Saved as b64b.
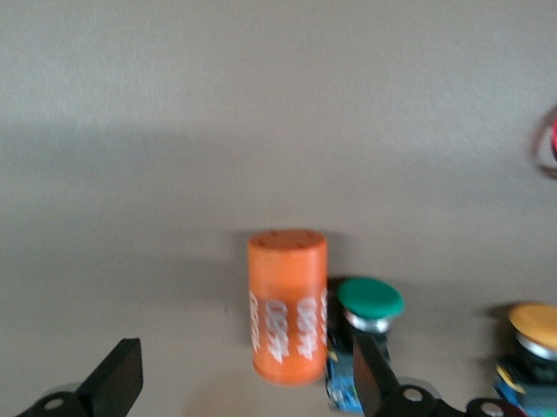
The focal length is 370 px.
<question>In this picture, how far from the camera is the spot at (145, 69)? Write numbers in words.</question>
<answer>Two hundred fourteen millimetres.</answer>
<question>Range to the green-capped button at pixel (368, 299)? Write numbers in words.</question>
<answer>Two hundred fourteen millimetres.</answer>
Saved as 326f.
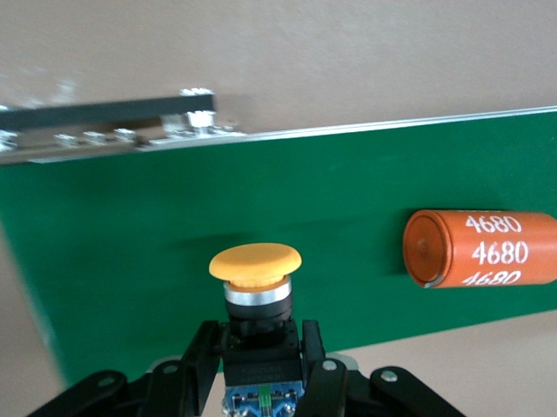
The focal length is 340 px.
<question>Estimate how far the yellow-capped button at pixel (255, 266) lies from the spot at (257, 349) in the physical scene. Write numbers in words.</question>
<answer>Thirty-four millimetres.</answer>
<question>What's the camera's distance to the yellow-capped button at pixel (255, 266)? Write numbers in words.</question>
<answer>One hundred thirty-six millimetres.</answer>
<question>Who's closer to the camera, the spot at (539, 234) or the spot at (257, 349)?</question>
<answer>The spot at (257, 349).</answer>
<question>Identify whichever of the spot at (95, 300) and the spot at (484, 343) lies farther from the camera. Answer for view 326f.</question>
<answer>The spot at (484, 343).</answer>
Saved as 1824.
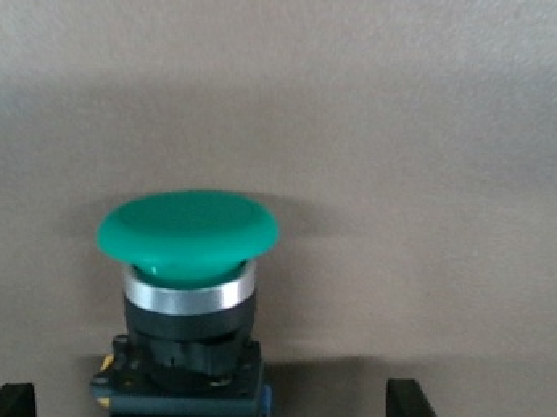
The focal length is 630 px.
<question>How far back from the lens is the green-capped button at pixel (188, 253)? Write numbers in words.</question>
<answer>One hundred twenty-seven millimetres.</answer>
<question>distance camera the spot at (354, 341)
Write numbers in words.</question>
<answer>One hundred sixty-three millimetres.</answer>
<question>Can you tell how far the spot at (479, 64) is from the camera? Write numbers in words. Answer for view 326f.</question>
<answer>Two hundred fifty-nine millimetres.</answer>
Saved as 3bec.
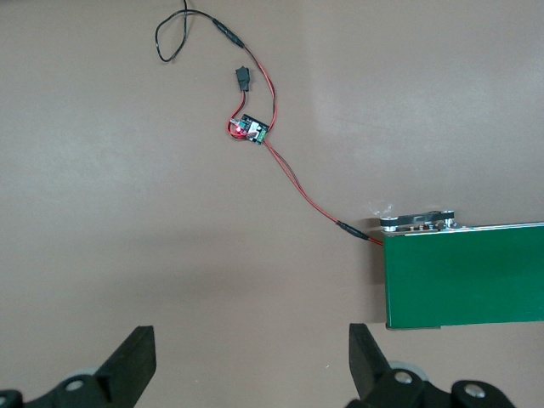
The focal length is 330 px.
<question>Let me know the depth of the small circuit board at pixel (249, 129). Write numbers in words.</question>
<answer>Five hundred fifty-eight millimetres.</answer>
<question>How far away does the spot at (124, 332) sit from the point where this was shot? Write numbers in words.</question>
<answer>Six hundred twenty-three millimetres.</answer>
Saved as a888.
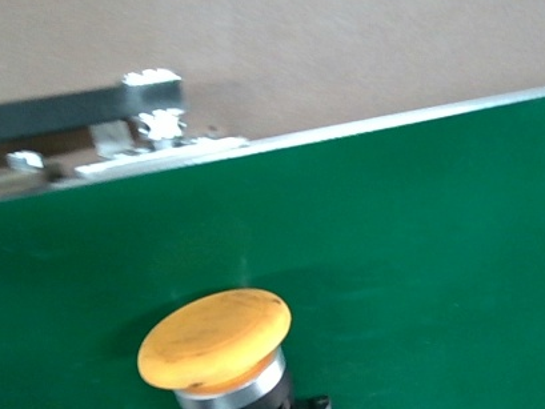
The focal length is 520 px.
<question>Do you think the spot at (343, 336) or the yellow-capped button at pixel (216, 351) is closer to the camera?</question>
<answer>The yellow-capped button at pixel (216, 351).</answer>
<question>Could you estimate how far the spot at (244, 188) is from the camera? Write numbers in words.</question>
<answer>One hundred fifty-two millimetres.</answer>
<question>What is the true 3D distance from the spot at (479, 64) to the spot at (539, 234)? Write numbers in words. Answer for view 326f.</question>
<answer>One hundred forty-five millimetres.</answer>
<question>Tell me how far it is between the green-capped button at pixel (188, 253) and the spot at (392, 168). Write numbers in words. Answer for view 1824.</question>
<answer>Fifty-five millimetres.</answer>
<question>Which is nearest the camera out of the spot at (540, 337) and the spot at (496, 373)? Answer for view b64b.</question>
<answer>The spot at (540, 337).</answer>
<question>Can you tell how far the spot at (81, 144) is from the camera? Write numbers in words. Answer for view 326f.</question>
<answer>One hundred seventy-seven millimetres.</answer>
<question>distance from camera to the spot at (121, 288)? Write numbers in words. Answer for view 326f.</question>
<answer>One hundred ninety-four millimetres.</answer>
